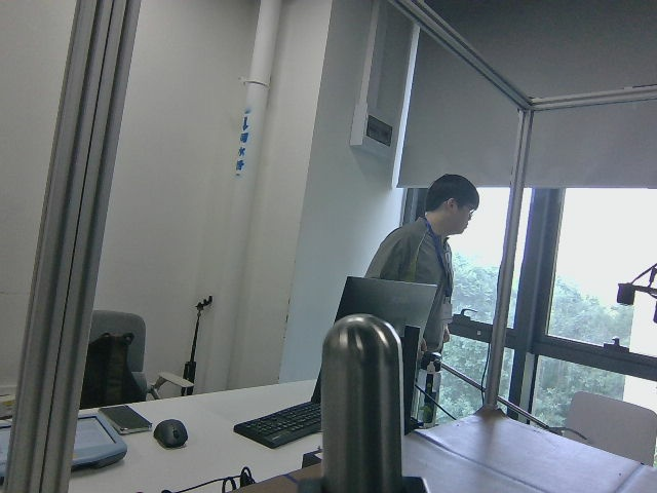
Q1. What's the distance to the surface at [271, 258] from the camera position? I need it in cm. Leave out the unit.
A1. 253.3

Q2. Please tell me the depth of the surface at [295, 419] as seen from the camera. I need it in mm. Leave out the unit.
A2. 1342

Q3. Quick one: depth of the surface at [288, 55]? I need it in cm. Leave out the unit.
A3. 262.4

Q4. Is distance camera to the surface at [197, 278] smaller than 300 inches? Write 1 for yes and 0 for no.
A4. 1

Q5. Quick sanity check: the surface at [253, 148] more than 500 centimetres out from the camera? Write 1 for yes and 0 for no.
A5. 0

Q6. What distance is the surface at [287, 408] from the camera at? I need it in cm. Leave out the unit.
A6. 147.0

